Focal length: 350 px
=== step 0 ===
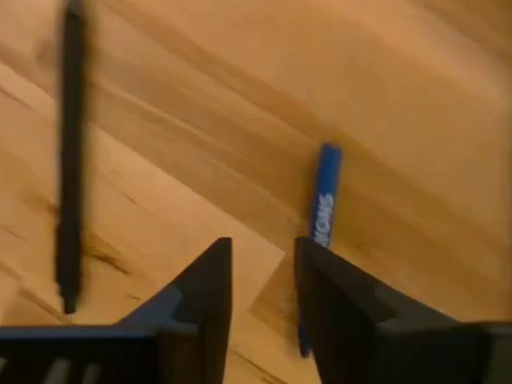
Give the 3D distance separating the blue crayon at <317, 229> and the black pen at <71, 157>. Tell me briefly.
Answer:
About 114 mm apart.
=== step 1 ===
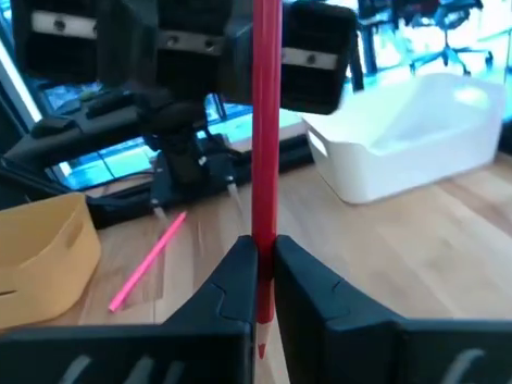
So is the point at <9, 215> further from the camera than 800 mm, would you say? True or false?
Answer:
False
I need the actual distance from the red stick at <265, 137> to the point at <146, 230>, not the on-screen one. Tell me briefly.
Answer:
Around 394 mm.
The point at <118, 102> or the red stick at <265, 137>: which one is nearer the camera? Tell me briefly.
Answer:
Pretty sure it's the red stick at <265, 137>.
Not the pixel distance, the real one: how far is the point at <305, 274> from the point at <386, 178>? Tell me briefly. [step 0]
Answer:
Close to 65 mm.
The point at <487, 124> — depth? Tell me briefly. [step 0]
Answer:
It's roughly 131 mm from the lens.
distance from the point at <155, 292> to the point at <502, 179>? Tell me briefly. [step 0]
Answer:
Somewhere around 148 mm.
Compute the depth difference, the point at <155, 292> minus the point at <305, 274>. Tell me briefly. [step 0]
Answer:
The gap is 68 mm.
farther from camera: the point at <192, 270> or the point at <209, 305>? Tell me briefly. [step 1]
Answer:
The point at <192, 270> is deeper.
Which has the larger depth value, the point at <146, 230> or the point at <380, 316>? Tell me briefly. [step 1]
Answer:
That would be the point at <146, 230>.
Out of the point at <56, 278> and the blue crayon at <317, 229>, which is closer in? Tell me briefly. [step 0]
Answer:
The blue crayon at <317, 229>, I think.
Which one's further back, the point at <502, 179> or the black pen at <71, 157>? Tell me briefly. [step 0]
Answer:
The black pen at <71, 157> sits farther back.
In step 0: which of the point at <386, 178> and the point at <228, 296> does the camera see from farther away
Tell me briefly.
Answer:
The point at <386, 178>, by depth.
